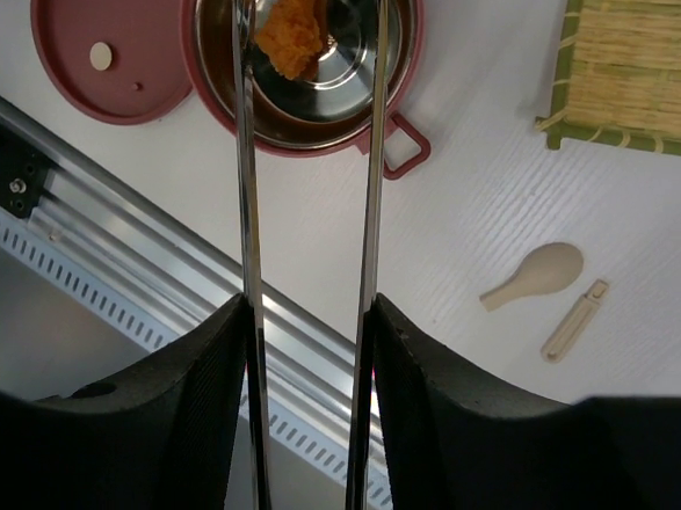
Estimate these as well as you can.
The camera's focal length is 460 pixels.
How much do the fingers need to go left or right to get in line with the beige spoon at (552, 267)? Right 170 millimetres
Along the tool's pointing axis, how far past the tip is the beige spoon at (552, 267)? Approximately 109 millimetres
